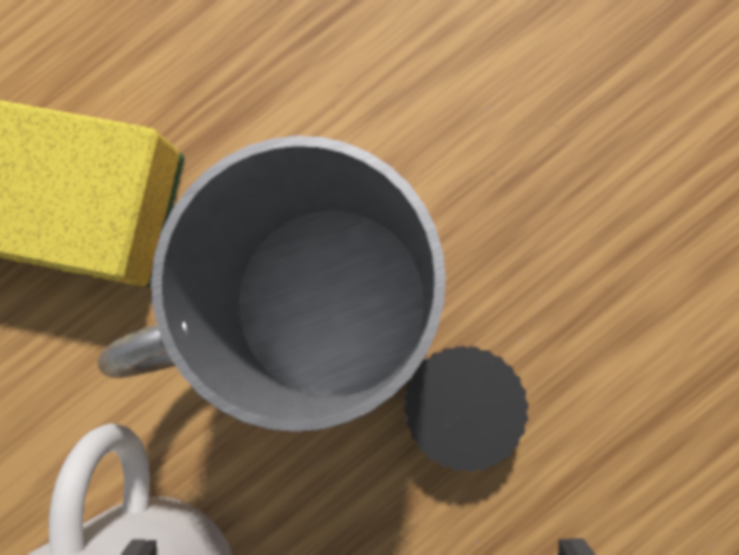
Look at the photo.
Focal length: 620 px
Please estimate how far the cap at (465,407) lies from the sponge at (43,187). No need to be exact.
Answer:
0.19 m
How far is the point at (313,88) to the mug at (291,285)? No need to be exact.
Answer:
0.09 m
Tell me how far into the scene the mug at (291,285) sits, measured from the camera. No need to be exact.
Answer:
0.28 m
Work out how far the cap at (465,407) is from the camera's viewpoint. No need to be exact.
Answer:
0.25 m
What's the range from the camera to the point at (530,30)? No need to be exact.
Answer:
0.29 m
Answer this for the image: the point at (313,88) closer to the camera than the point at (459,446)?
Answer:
no
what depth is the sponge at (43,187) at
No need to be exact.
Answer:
0.26 m
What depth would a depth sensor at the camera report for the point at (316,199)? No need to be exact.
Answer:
0.26 m
